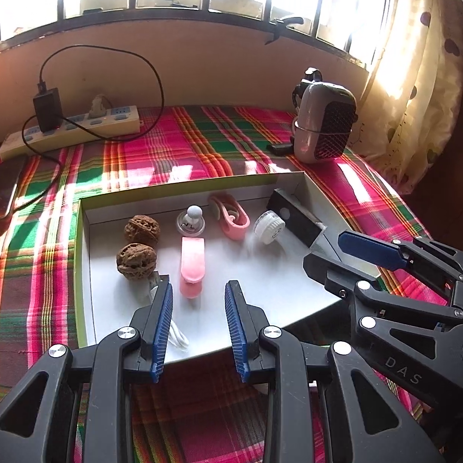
<question>In photo terms, if a rope tied to the plaid cloth at pixel (11,308) is pulled leftwards, does the plaid cloth at pixel (11,308) move away from the centre or toward the centre?</question>
<answer>Away from the centre</answer>
<question>Is the right half of the image free of the part of the plaid cloth at pixel (11,308)?</question>
<answer>Yes</answer>
